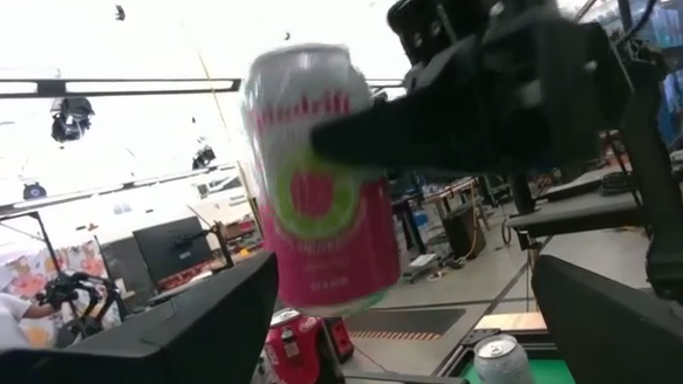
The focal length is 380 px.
Q: Suppose the red cola can at pixel x=311, y=381 is pushed on its left side, camera view. Does it slide toward the silver can at pixel x=503, y=369?
A: yes
Q: If motion from the silver can at pixel x=503, y=369's position to the red cola can at pixel x=311, y=381's position continued one more equal step, would it end up to the left or right of the red cola can at pixel x=311, y=381?
A: left
